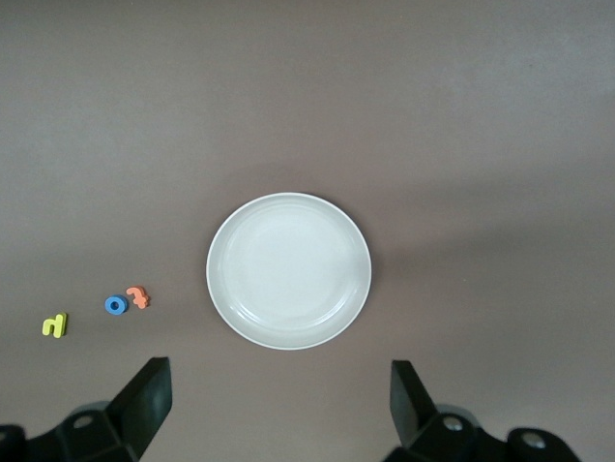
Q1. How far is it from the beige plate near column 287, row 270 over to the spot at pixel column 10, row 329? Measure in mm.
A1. That's roughly 372 mm.

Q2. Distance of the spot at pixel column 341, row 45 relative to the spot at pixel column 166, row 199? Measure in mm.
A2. About 273 mm, straight-line.

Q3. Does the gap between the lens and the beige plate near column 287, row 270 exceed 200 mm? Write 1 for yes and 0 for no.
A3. 1

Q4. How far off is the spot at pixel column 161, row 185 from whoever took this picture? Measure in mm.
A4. The depth is 450 mm.

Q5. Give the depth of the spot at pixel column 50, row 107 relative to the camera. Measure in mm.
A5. 431 mm or so.

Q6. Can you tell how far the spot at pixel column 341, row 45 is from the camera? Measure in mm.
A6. It's roughly 421 mm from the lens.

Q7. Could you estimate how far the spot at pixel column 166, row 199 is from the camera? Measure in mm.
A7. Somewhere near 454 mm.

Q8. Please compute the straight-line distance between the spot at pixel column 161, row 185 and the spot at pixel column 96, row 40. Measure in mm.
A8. Best guess: 173 mm.

